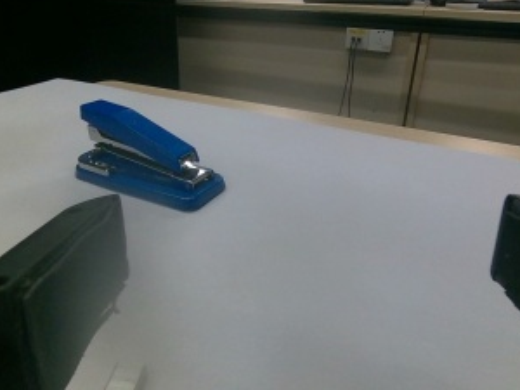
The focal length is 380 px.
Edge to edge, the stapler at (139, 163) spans 6.0cm.
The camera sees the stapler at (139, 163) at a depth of 30.6cm.
